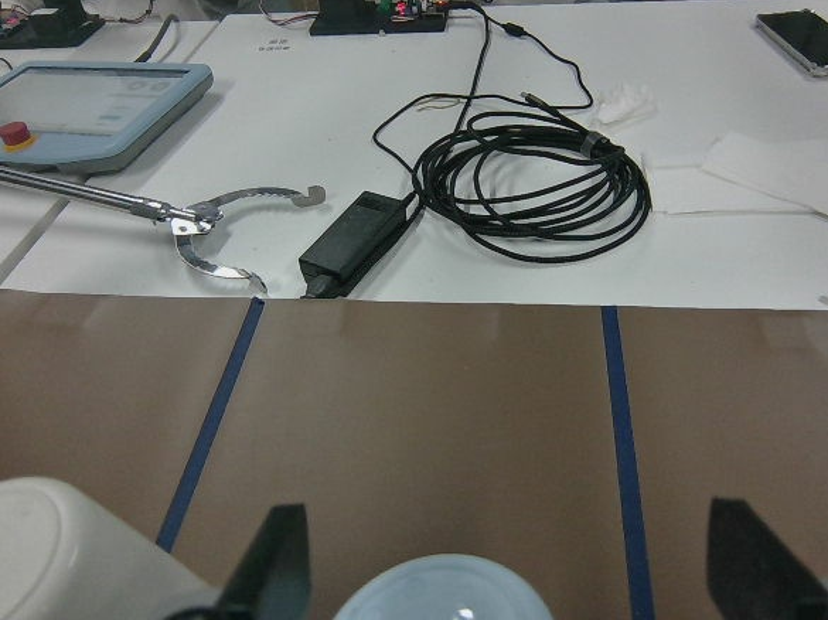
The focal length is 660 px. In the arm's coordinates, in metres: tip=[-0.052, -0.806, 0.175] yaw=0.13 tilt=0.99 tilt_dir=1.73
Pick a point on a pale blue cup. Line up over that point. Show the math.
Pale blue cup: at (440, 588)
Going straight down, the gripper lands: below the image
Gap right in the image ~ -0.017 m
Gap up in the image ~ -0.012 m (as if seen from straight overhead; perspective puts the point's pixel above the landing spot)
Image right, in the arm's axes = (cos(yaw), sin(yaw)) = (cos(0.13), sin(0.13)) = (0.992, 0.130)
Image up, in the arm's axes = (-sin(yaw), cos(yaw)) = (-0.130, 0.992)
Move = gap right * image right + gap up * image up = -0.017 * (0.992, 0.130) + (-0.012) * (-0.130, 0.992) = (-0.015, -0.014) m
Target = tip + move = (-0.052, -0.806) + (-0.015, -0.014) = (-0.067, -0.820) m
Length of the move = sqrt((-0.015)**2 + (-0.014)**2) = 0.021 m
Lined up before the move (within 0.02 m)? 0.021 >= 0.02, so no
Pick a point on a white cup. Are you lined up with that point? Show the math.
White cup: at (65, 542)
Going straight down, the gripper lands: below the image
Gap right in the image ~ -0.113 m
Gap up in the image ~ 0.001 m
Image right, in the arm's axes = (cos(yaw), sin(yaw)) = (cos(0.13), sin(0.13)) = (0.992, 0.130)
Image up, in the arm's axes = (-sin(yaw), cos(yaw)) = (-0.130, 0.992)
Move = gap right * image right + gap up * image up = -0.113 * (0.992, 0.130) + 0.001 * (-0.130, 0.992) = (-0.112, -0.014) m
Target = tip + move = (-0.052, -0.806) + (-0.112, -0.014) = (-0.164, -0.820) m
Length of the move = sqrt((-0.112)**2 + (-0.014)**2) = 0.113 m
Lined up (within 0.02 m)? 0.113 >= 0.02, so no
